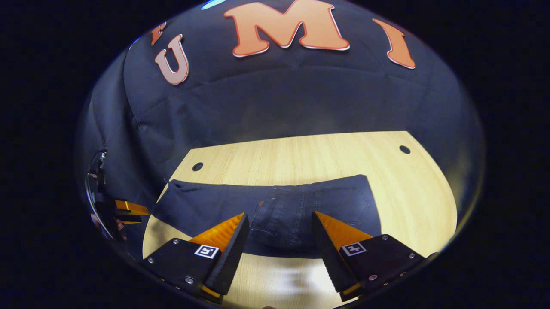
farther one between the point at (356, 235) and the point at (250, 143) = The point at (250, 143)
the point at (284, 54) depth = 29.4 centimetres
the point at (370, 137) z distance from camera = 47.7 centimetres
depth to the point at (219, 232) = 10.2 centimetres
the point at (206, 142) distance from lens = 64.4 centimetres
